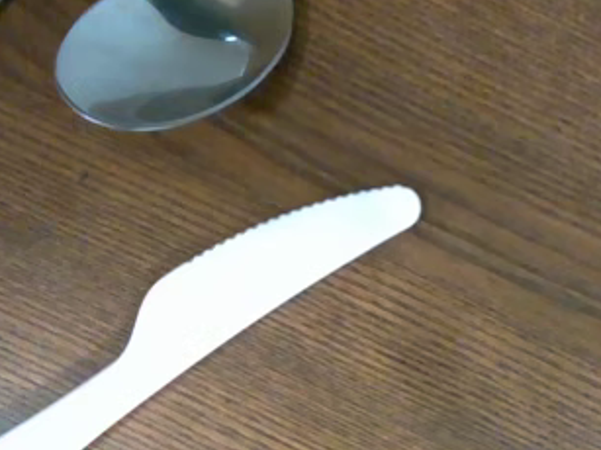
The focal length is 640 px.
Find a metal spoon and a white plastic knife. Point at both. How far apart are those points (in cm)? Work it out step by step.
Metal spoon: pixel (171, 47), depth ≈ 15.0 cm
White plastic knife: pixel (237, 282), depth ≈ 16.0 cm
Offset across the image ≈ 5.7 cm
Depth offset = 16.0 − 15.0 = 1.0 cm
Distance = √(offset across the image² + depth offset²) = √(5.7² + 1.0²) = 5.8 cm
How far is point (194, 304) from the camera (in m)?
0.16
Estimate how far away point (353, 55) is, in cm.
16.6
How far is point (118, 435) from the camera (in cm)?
16.1
